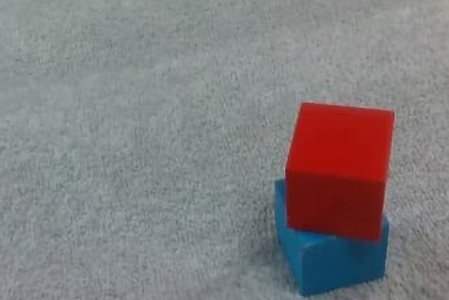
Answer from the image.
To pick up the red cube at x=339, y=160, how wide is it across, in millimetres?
34 millimetres
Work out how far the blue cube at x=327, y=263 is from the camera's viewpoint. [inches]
12 inches
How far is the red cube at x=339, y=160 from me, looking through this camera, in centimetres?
29 centimetres
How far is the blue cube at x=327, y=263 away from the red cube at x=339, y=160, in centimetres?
5 centimetres
